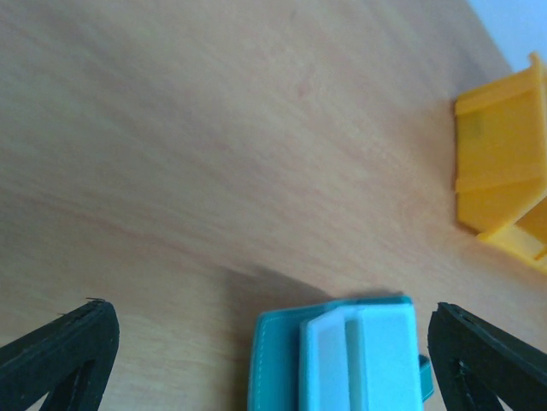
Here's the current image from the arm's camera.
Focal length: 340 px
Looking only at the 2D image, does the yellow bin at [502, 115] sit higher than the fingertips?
yes
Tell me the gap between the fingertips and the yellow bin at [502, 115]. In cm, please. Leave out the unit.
33.4
